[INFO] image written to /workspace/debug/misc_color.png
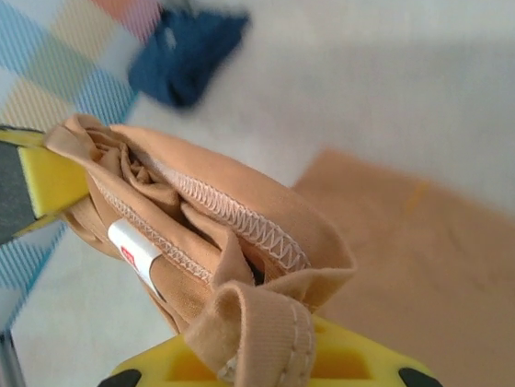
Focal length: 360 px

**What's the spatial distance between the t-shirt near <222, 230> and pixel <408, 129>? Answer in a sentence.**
A straight line from the t-shirt near <222, 230> to pixel <408, 129> would be 244 mm long.

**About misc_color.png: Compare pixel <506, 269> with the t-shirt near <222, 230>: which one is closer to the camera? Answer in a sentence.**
Comparing how far pixel <506, 269> and the t-shirt near <222, 230> are from the camera, the nearer is the t-shirt near <222, 230>.

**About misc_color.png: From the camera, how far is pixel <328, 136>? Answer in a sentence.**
From where the picture was taken, pixel <328, 136> is about 349 mm away.

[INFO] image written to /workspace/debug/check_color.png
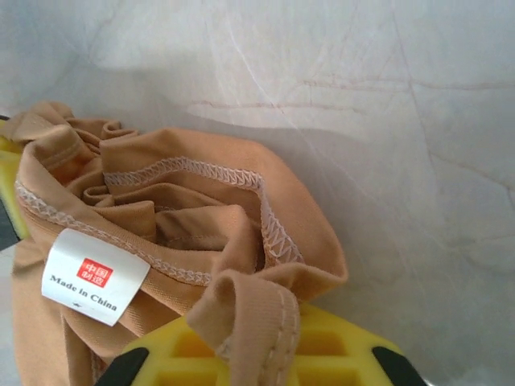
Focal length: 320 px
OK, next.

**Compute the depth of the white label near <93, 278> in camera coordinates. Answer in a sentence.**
From the viewpoint of this photo, the white label near <93, 278> is 96 mm away.

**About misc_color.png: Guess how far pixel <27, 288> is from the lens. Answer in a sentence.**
In camera coordinates, pixel <27, 288> has a depth of 682 mm.

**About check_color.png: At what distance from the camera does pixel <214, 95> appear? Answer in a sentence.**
From the lens, pixel <214, 95> is about 112 mm away.

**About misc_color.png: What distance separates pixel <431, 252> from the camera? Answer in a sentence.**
Along the camera's viewing axis, pixel <431, 252> is 251 mm out.

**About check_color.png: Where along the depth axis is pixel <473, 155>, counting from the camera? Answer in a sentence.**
From where the picture was taken, pixel <473, 155> is about 71 mm away.

